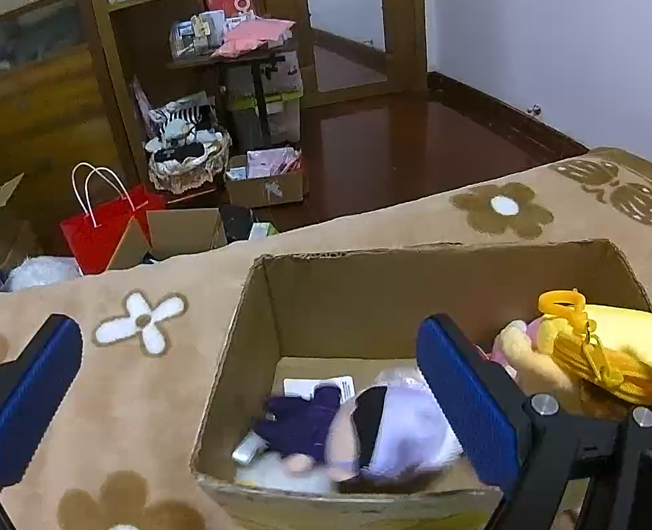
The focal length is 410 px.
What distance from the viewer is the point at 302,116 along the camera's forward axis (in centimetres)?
191.1

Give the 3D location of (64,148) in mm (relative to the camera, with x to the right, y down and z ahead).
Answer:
(-870, -372, 1130)

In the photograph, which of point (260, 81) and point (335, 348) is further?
point (260, 81)

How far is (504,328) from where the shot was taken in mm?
282

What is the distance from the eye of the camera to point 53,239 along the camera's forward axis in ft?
3.96

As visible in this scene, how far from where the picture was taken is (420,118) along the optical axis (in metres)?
1.85

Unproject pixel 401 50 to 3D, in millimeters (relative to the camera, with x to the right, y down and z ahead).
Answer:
(438, -1091, 1921)

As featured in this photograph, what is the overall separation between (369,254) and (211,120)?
49.86 inches

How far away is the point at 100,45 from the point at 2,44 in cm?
39.2

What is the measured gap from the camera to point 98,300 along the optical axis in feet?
1.25

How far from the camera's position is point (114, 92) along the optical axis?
1019 mm

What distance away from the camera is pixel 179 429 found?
0.902 ft

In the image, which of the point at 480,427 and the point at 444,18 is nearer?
the point at 480,427

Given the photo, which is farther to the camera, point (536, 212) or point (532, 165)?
point (532, 165)

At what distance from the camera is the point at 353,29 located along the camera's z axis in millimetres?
1801

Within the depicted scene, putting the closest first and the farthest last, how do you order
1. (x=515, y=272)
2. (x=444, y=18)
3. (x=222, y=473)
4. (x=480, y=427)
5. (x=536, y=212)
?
(x=480, y=427) < (x=222, y=473) < (x=515, y=272) < (x=536, y=212) < (x=444, y=18)

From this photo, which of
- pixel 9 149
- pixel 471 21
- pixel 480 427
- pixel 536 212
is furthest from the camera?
pixel 471 21

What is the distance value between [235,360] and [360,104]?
6.650 ft

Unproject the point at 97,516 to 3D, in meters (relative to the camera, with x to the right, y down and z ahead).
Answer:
(-0.144, 0.184, 0.214)

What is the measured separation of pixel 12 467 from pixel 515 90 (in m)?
1.93

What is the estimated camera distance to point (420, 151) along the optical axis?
1600mm

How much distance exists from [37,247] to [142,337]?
989 millimetres

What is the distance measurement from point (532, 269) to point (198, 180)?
108.2cm
